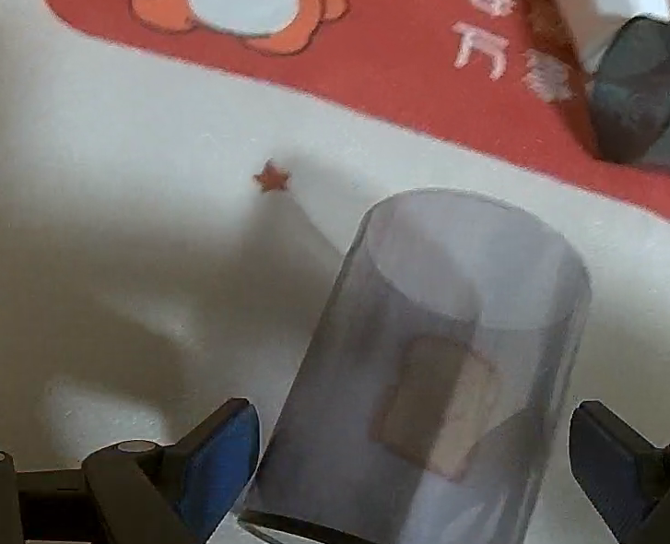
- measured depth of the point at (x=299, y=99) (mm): 245
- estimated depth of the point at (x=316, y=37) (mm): 261
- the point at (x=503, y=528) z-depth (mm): 122
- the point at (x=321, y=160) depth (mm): 235
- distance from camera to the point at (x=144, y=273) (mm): 200
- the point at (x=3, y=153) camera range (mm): 204
